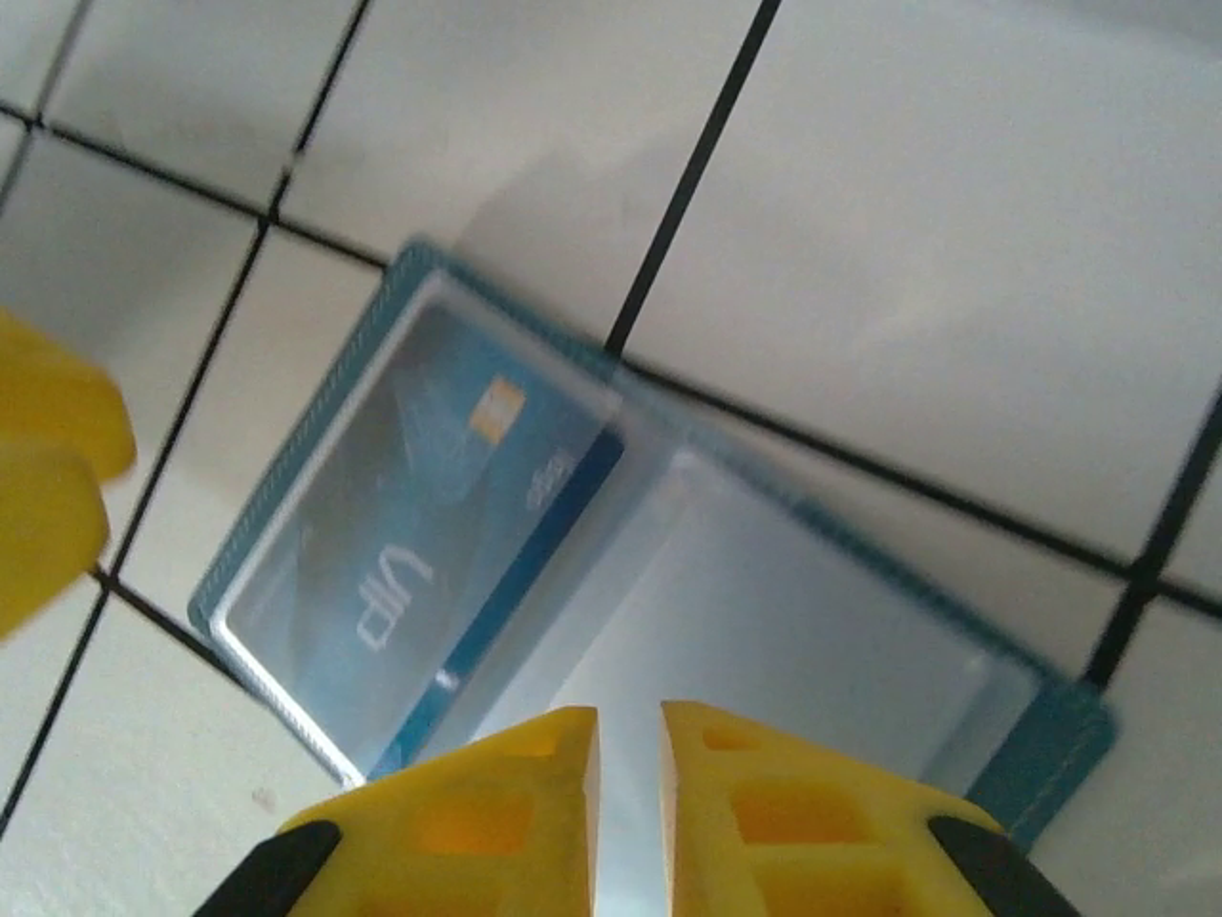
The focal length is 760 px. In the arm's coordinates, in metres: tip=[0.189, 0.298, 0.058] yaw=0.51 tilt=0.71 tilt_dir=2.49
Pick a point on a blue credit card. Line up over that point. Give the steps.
Blue credit card: pixel (464, 463)
Spot straight below the gripper: (699, 704)
Gap right in the image ≈ -0.044 m
Gap up in the image ≈ 0.045 m
Image right, in the arm's axes = (cos(yaw), sin(yaw)) = (cos(0.51), sin(0.51)) = (0.873, 0.488)
Image up, in the arm's axes = (-sin(yaw), cos(yaw)) = (-0.488, 0.873)
Move = gap right · image right + gap up · image up = -0.044 · (0.873, 0.488) + 0.045 · (-0.488, 0.873) = (-0.060, 0.018) m
Target = tip + move = (0.189, 0.298) + (-0.060, 0.018) = (0.129, 0.316) m
Distance to move = √((-0.060)² + 0.018²) = 0.063 m
Lined up already (within 0.02 m)? 0.063 ≥ 0.02, so no
